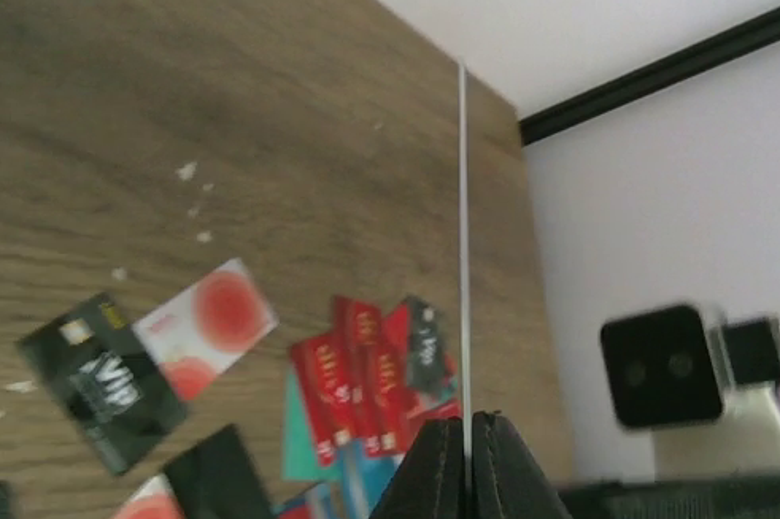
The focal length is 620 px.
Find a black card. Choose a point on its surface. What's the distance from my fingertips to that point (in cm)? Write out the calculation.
Where the fingertips would meet: pixel (467, 454), depth ≈ 9.5 cm
Black card: pixel (88, 356), depth ≈ 31.9 cm
Forward = object depth - fingertip depth = 31.9 - 9.5 = 22.4 cm
Right of the fingertips ≈ -19.5 cm
Down from the fingertips ≈ 3.2 cm
Straight-line distance = √(forward² + right² + down²) = √(22.4² + (-19.5)² + 3.2²) = 29.9 cm
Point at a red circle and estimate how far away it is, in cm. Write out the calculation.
Pixel: (226, 300)
Edges: (201, 283), (256, 338)
Span in the image = √((256 - 201)² + (338 - 283)²) = 78 px
True span ≈ 5.1 cm
Distance = focal length × true span / span in the image = 620 × 5.1 / 78 = 40.5 cm
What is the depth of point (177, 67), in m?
0.422
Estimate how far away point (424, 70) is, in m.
0.712
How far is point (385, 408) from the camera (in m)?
0.487
